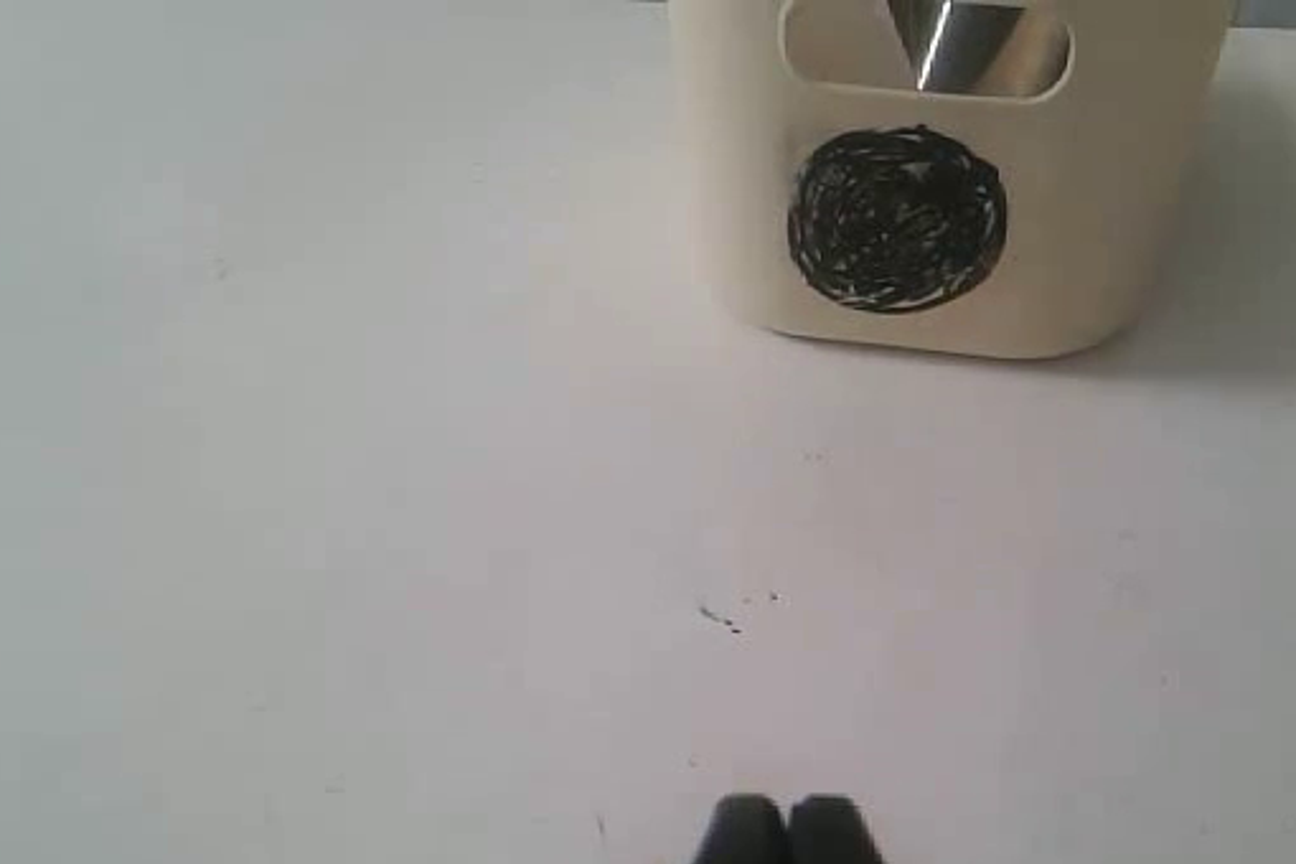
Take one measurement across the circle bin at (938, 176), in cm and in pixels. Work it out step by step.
Physical size ≈ 14.8 cm
Edge pixels: (697, 179), (1180, 179)
Apparent size = 1180 - 697 = 483 px
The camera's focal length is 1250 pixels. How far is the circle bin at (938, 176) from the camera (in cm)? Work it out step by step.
Depth = focal length × physical size / apparent size = 1250 × 14.8 / 483 = 38.3 cm
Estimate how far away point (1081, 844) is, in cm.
28.1
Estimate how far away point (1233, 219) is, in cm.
50.6
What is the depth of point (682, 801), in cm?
28.7
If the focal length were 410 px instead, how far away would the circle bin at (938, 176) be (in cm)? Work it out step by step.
Depth = focal length × physical size / apparent size = 410 × 14.8 / 483 = 12.6 cm
